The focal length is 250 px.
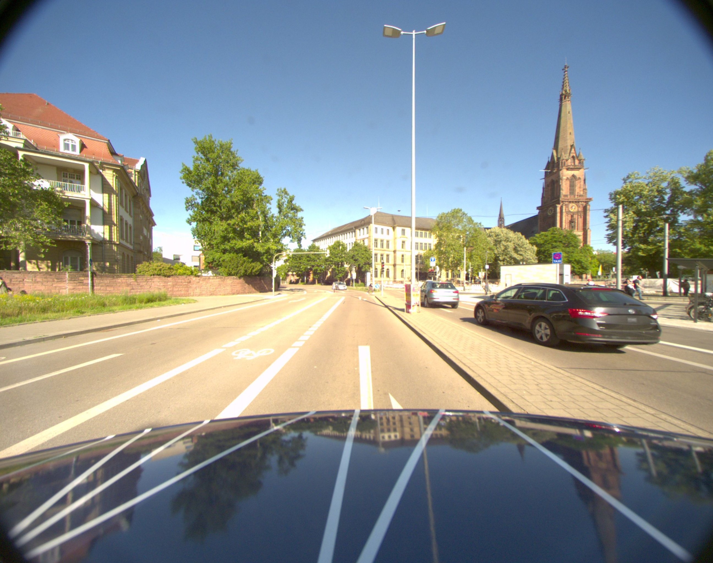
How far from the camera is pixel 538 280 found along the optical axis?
18.0m

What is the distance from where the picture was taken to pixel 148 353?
20.6 feet

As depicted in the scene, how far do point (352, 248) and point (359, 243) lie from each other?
8.31 feet

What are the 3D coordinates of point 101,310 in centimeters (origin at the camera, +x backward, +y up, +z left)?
(-1326, -137, 1355)

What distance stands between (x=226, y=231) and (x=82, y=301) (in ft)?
64.7

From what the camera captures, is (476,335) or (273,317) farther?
(273,317)

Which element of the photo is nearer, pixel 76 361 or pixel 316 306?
pixel 76 361

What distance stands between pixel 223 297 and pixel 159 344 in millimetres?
19890

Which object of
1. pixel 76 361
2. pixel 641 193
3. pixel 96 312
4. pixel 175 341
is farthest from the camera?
pixel 641 193

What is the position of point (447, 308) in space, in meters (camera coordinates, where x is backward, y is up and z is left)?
(-15.51, -1.48, -5.57)

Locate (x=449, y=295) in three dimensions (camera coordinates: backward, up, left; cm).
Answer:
(-1366, -60, -498)

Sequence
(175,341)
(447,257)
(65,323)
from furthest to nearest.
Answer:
(447,257) → (65,323) → (175,341)

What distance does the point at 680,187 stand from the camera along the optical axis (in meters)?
39.8

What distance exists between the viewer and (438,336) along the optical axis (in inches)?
272

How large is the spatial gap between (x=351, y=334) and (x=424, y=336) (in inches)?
91.6

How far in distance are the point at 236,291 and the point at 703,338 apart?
3440 cm

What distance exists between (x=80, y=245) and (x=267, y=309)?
28819mm

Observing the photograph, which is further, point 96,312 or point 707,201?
point 707,201

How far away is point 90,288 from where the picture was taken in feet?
65.4

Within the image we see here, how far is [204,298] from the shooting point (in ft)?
80.9

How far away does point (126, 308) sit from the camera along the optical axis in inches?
543

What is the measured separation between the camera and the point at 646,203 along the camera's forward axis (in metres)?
39.9

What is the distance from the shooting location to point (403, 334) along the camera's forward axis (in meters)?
7.81
